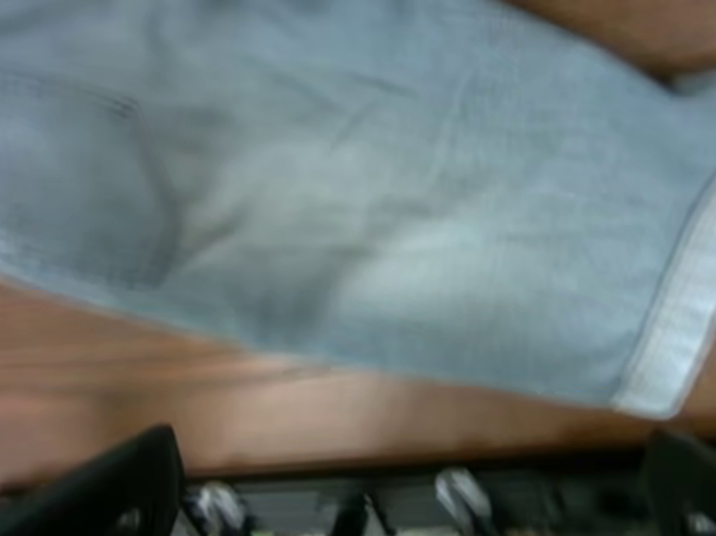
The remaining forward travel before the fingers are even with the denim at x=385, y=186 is 19.6 centimeters.
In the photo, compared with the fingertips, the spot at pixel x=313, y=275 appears higher.
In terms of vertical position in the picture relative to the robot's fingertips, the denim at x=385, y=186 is further up.
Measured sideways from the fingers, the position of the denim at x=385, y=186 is 2.2 centimeters left.
